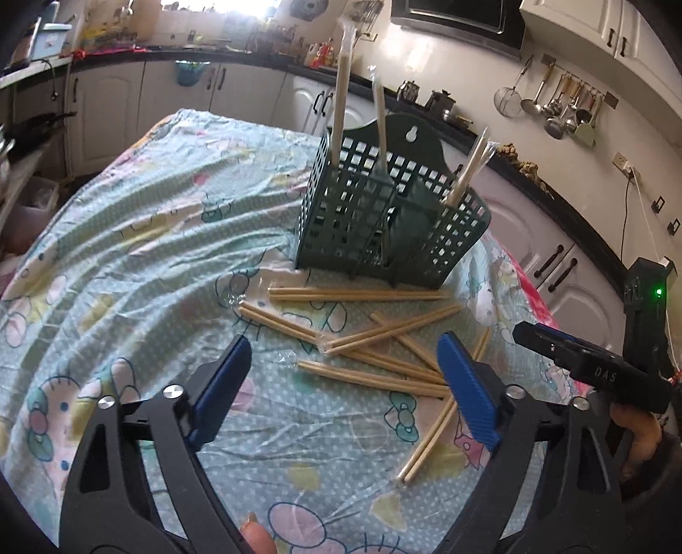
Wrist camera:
The distance between the lens and pixel (214,195) is 0.280 m.
Relative to the camera, pixel (196,114) is deeper than the worktop at (128,239) by 0.265 m.
The green rack at (384,226) is at a depth of 0.230 m.
Comparing pixel (457,59) with pixel (437,246), the object at greater depth is pixel (457,59).
The camera is separated from pixel (286,266) by 0.242 m.
distance from the green rack at (384,226) to the worktop at (128,239) is roughly 0.243 m
